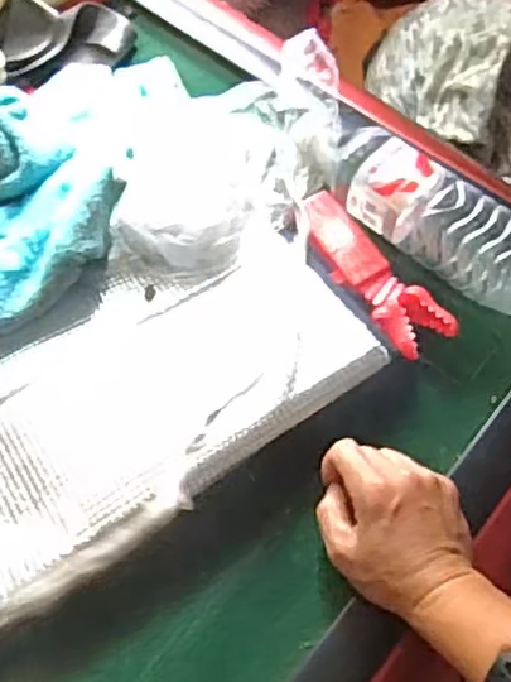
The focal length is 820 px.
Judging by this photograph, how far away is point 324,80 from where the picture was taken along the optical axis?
688mm

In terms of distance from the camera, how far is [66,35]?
72.8cm

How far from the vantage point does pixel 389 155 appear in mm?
600

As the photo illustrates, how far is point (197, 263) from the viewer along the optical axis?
1.962ft

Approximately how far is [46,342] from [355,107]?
1.061 feet

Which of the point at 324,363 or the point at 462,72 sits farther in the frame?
the point at 462,72

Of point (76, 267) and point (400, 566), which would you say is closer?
point (400, 566)

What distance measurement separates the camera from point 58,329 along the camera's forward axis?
1.942ft

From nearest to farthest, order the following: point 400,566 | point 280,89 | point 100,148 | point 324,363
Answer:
point 400,566, point 324,363, point 100,148, point 280,89

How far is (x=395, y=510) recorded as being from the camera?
0.479 m

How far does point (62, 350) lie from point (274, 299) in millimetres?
153

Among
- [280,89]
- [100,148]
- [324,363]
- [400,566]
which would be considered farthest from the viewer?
[280,89]

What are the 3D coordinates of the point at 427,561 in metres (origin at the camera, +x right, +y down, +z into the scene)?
(0.098, 0.125, 0.469)

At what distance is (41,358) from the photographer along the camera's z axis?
57.9 cm

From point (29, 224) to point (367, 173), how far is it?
0.815 feet

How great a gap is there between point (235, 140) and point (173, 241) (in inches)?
4.90

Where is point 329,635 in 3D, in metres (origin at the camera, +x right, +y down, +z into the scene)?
(0.045, 0.173, 0.494)

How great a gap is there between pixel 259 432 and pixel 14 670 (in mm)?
203

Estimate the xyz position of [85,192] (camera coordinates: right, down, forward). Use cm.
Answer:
(-12.1, -10.6, 58.3)

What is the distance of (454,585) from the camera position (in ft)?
1.526

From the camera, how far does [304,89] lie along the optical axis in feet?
2.222

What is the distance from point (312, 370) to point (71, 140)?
25.2 cm
